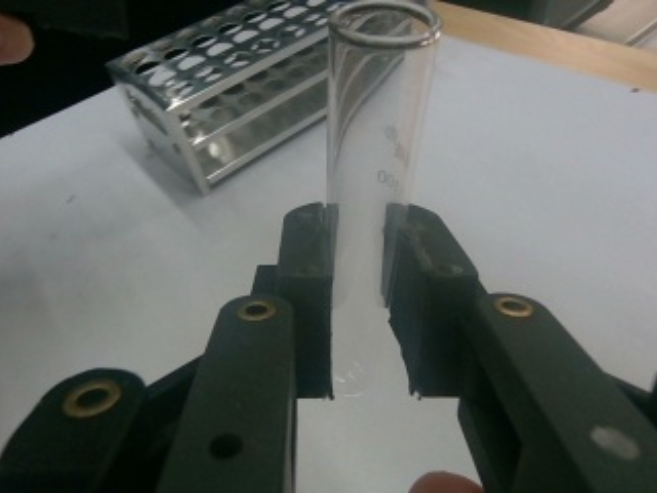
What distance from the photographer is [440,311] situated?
3.15 inches

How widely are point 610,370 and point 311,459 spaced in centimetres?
14.2

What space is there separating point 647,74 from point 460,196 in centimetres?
24.1

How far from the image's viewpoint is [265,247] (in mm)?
283

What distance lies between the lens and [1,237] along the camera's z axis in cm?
32.5

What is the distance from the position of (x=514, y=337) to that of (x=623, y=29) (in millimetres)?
2205

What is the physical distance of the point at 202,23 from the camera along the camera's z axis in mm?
348

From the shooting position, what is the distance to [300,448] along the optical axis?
200mm

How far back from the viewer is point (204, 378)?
6.0 centimetres

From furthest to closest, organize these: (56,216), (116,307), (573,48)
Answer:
(573,48) > (56,216) > (116,307)

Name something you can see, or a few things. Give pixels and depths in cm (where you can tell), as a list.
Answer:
- metal rack (241,83): 31.1 cm
- clear glass test tube (374,155)

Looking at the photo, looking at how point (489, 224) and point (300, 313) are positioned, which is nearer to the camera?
point (300, 313)

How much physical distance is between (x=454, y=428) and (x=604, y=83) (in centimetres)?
30.4

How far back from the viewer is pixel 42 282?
0.948 ft

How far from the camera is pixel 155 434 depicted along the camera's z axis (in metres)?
0.064

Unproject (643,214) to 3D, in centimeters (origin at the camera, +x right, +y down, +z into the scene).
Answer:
(18.4, -1.9, 26.0)

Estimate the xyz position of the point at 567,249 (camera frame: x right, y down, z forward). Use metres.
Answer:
(0.135, 0.002, 0.251)

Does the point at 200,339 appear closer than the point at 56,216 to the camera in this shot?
Yes
